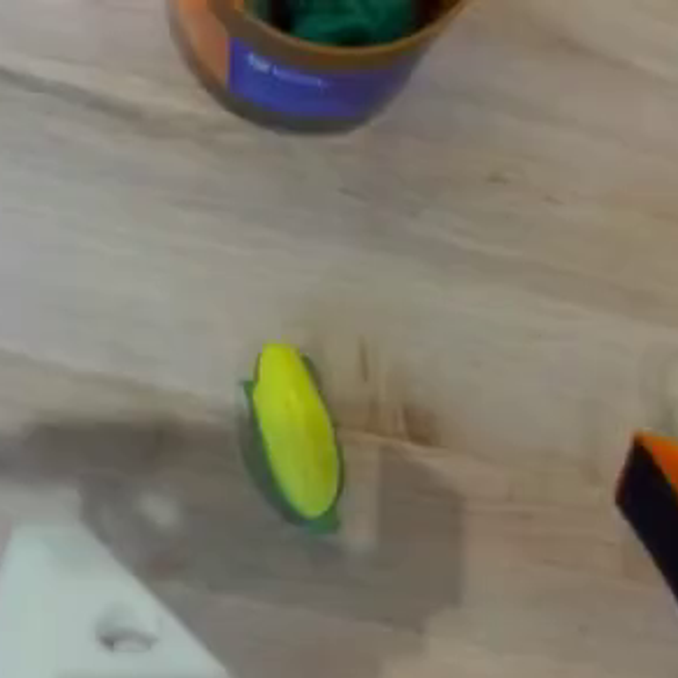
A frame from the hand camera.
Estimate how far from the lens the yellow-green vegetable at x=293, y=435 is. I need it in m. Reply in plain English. From the lens, the yellow-green vegetable at x=293, y=435 is about 0.391m away.
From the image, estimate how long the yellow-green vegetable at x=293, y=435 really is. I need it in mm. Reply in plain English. Physically, the yellow-green vegetable at x=293, y=435 is about 91mm in length.
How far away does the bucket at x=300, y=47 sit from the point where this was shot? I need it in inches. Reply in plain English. The camera is separated from the bucket at x=300, y=47 by 13.3in.
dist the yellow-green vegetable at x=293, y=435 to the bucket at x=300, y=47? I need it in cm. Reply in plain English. Going straight from the yellow-green vegetable at x=293, y=435 to the bucket at x=300, y=47 covers 16.4cm.
